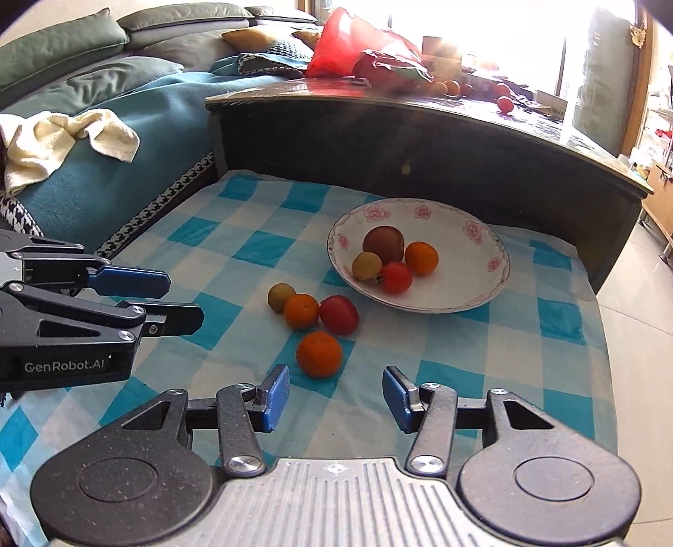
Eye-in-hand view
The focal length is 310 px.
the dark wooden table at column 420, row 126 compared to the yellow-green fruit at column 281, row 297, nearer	the yellow-green fruit
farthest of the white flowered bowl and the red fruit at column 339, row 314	the white flowered bowl
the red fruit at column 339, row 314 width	0.03 metres
